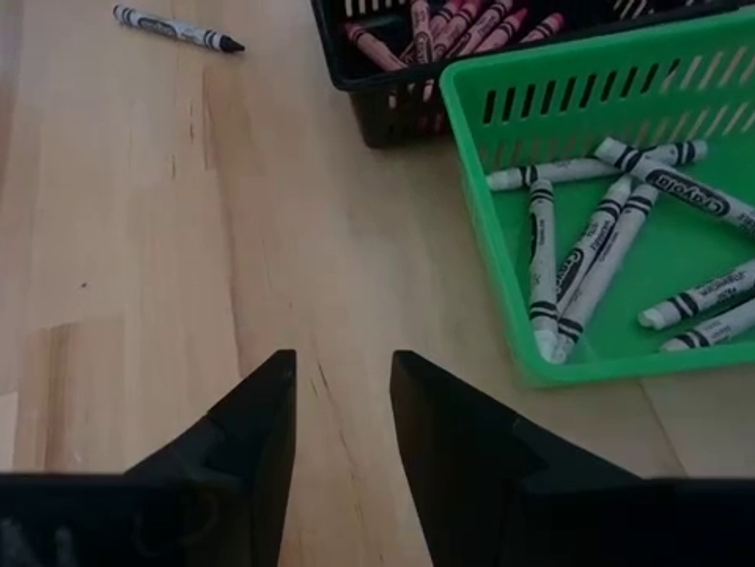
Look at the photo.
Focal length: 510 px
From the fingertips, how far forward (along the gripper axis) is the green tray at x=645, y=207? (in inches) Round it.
4 in

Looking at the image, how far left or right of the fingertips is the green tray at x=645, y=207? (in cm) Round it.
right: 12 cm

